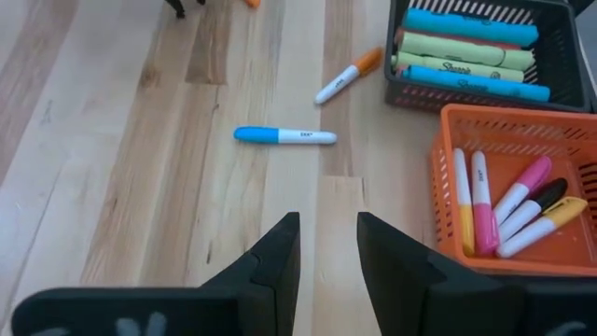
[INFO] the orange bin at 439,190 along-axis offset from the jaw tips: 11.7 cm.
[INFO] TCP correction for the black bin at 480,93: 13.0 cm to the right, 2.8 cm up.
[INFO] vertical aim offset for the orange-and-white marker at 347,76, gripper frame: 3.7 cm up.
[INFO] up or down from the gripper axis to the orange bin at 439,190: Down.
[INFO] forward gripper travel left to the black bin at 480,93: 14.4 cm.
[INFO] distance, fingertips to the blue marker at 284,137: 15.8 cm.
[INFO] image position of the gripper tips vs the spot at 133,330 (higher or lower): Higher.
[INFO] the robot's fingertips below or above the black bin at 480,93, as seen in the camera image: Below.
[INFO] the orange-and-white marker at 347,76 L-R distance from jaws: 3.3 cm to the right.
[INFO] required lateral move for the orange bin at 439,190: Right.
